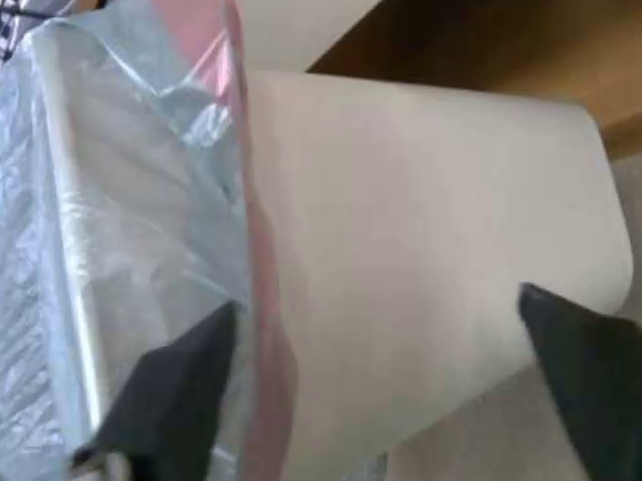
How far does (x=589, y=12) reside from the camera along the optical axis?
0.46 metres

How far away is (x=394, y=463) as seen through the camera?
59.3 centimetres

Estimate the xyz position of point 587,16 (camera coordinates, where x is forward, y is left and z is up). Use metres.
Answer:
(0.465, -0.256, 0.162)

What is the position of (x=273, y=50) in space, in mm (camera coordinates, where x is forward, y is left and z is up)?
(435, 41, 124)

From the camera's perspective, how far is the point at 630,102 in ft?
1.34

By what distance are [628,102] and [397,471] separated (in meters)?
0.39

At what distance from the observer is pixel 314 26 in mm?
406

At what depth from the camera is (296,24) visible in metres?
0.41

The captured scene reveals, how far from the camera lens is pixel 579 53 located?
46.1cm

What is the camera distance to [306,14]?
0.40 meters

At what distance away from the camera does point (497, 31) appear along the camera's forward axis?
0.56m

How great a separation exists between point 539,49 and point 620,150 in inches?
4.43

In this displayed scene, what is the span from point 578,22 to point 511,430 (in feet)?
1.01

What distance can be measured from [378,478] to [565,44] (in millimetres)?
426

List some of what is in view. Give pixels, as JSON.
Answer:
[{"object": "trash can", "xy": [421, 244]}]
